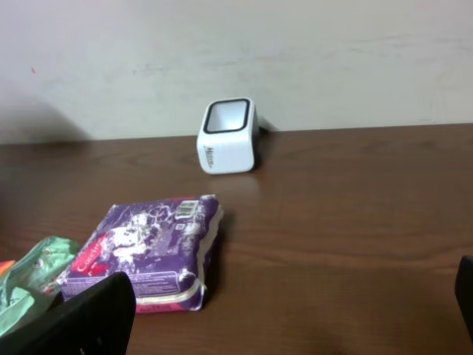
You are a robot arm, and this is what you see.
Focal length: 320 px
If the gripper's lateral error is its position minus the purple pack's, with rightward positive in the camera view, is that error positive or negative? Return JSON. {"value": "positive"}
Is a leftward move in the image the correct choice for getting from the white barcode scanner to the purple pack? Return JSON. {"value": "yes"}
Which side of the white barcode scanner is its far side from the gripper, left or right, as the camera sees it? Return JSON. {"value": "left"}
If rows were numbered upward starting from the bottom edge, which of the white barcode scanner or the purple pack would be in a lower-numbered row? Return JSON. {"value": "the purple pack"}
